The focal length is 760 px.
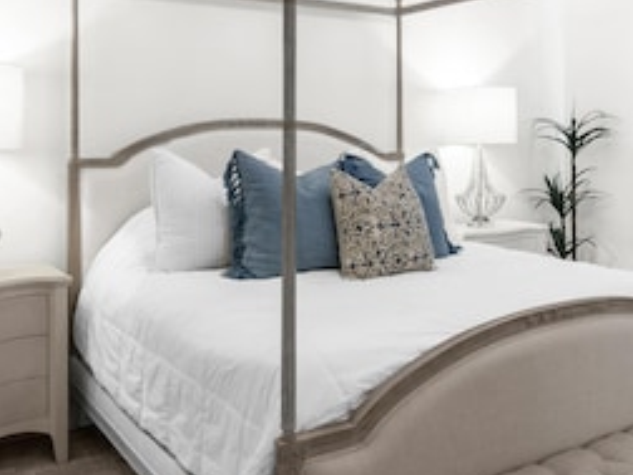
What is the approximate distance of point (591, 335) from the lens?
207cm

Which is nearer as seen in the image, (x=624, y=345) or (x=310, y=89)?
(x=624, y=345)

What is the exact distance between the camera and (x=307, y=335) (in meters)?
1.92

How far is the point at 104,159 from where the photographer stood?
3.17 meters

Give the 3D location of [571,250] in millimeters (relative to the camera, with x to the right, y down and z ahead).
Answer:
(1534, 61, 4570)

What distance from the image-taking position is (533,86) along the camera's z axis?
4591mm

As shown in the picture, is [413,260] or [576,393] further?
[413,260]

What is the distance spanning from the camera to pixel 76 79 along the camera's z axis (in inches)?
120

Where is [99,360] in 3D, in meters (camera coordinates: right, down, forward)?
(-0.75, 0.41, 2.80)

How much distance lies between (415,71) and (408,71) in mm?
53

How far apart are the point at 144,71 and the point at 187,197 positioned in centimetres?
74

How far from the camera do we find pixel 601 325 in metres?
2.10

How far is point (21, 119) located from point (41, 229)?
512 mm

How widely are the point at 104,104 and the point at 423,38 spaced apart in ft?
5.86

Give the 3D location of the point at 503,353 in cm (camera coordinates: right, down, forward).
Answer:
(46, 27, 190)

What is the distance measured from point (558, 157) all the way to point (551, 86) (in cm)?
45

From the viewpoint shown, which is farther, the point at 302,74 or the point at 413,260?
the point at 302,74

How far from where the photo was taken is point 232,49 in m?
3.46

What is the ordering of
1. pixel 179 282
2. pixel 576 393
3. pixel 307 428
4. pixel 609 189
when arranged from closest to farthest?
pixel 307 428 → pixel 576 393 → pixel 179 282 → pixel 609 189

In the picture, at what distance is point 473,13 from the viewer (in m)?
4.25

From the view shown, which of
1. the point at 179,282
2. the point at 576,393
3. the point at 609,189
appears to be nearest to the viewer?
the point at 576,393

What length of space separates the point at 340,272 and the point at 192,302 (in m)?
0.60

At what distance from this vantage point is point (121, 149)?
3.23 metres
